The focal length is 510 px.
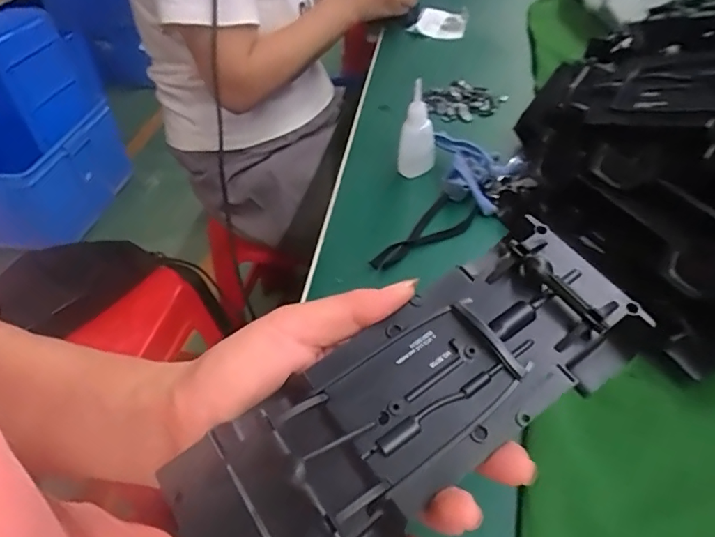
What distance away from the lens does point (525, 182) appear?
39.8 cm

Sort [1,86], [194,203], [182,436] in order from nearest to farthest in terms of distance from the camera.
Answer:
[182,436] < [1,86] < [194,203]

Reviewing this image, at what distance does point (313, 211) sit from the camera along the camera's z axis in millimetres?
769

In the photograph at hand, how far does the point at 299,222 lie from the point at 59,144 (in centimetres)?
106.4

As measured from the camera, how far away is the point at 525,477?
0.585ft

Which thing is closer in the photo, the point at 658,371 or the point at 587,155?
the point at 658,371

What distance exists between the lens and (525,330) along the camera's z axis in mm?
209

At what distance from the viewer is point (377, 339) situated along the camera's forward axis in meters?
0.21

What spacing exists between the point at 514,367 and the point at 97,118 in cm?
178.4

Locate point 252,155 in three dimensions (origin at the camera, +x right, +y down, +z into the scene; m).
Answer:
(-0.165, -0.178, 0.801)

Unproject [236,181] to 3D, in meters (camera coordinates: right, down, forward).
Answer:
(-0.189, -0.135, 0.793)

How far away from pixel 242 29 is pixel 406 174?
1.095ft

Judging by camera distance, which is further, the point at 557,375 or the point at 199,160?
the point at 199,160

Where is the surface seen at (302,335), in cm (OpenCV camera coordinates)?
(-2.3, 2.8, 21.4)

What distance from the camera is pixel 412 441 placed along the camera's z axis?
7.48 inches

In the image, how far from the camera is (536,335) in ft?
0.69

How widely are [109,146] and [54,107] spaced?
0.605 ft

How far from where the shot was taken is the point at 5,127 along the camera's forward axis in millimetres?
1653

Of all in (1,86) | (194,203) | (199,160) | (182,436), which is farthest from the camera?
(194,203)

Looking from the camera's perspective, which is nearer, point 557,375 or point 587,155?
point 557,375

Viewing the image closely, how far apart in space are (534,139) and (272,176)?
0.46 metres

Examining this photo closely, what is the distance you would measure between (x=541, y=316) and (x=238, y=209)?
0.66 m

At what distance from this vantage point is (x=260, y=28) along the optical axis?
66.5 cm
